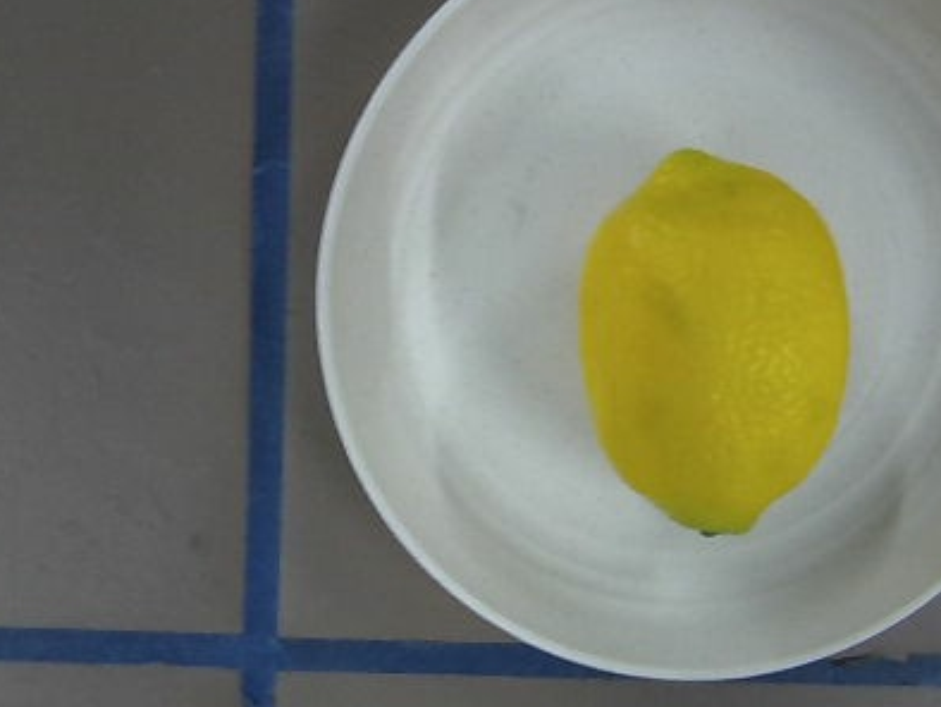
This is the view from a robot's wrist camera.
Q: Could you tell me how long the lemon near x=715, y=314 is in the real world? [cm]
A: 8.7 cm
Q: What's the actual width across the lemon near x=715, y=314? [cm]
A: 6.1 cm
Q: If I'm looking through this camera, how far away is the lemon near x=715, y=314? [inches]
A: 9.5 in
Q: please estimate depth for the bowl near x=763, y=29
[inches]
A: 11.4 in
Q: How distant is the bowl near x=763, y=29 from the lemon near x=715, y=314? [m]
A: 0.094 m
